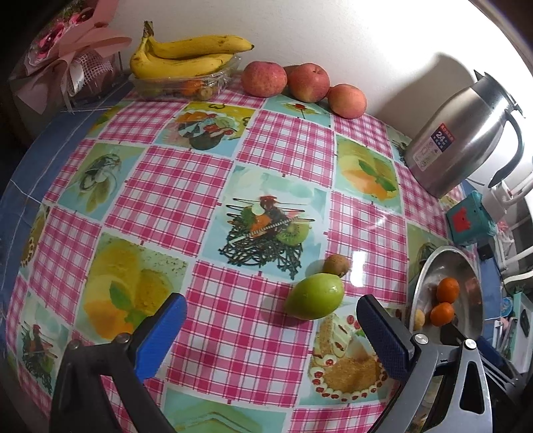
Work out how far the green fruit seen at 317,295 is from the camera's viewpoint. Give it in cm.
About 15.7 centimeters.
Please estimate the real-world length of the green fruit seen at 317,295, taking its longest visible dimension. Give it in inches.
About 2.1 inches.
